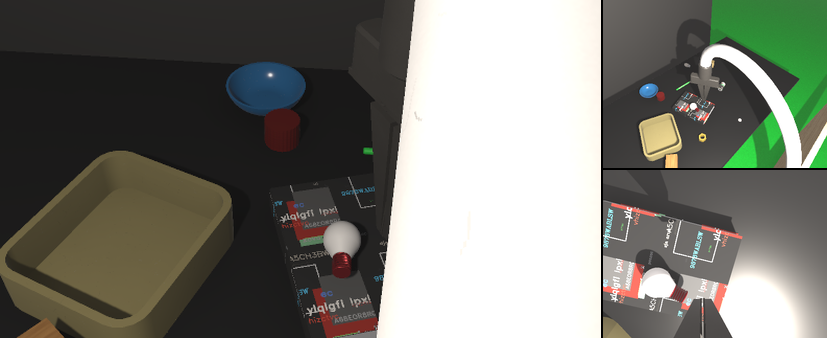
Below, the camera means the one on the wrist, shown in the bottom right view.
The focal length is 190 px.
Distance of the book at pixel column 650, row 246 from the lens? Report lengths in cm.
About 22.7 centimetres.

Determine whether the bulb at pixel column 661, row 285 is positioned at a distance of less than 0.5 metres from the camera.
Yes.

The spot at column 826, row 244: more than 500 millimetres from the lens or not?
No.

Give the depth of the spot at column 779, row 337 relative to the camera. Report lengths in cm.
About 30.3 centimetres.

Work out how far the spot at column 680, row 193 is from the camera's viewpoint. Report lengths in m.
About 0.240 metres.

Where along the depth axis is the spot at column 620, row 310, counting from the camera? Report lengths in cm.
About 27.4 centimetres.

